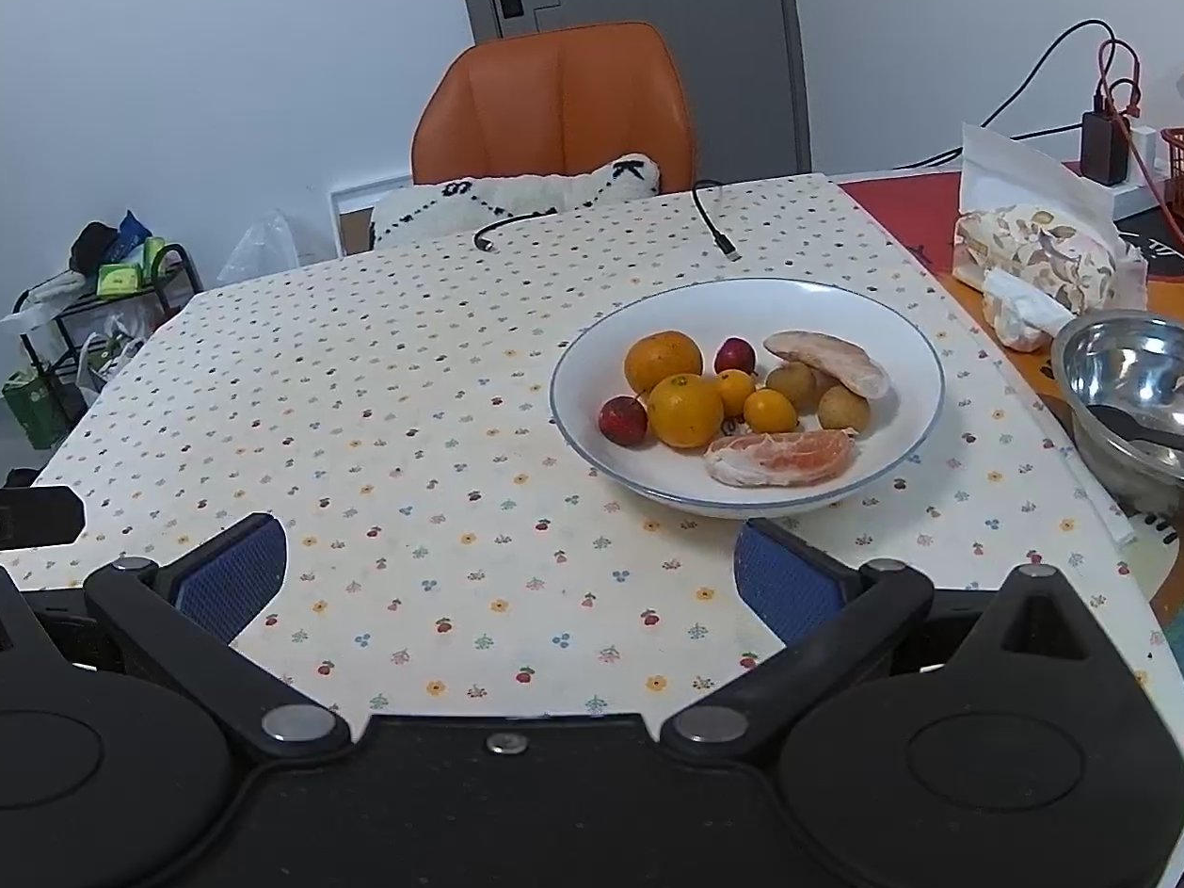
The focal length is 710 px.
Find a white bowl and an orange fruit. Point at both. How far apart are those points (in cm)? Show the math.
White bowl: pixel (719, 312), depth ≈ 42.5 cm
Orange fruit: pixel (687, 409), depth ≈ 34.0 cm
Gap in the image plane ≈ 6.9 cm
Depth gap = 42.5 - 34.0 = 8.5 cm
Distance = sqrt(gap in the image plane^2 + depth gap^2) = sqrt(6.9^2 + 8.5^2) = 10.9 cm
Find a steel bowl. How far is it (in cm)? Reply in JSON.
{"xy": [1100, 346], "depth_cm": 28.1}
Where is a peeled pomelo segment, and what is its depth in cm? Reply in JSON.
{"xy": [756, 460], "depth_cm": 30.7}
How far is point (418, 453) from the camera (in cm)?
41.1
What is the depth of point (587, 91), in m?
1.054
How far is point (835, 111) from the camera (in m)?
1.597
